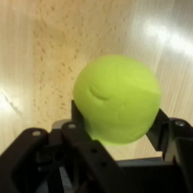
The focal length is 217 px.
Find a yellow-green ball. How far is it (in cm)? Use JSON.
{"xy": [117, 95], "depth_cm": 12.2}
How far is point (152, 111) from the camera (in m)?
0.131
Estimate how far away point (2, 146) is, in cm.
22.7
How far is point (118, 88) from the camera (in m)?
0.122
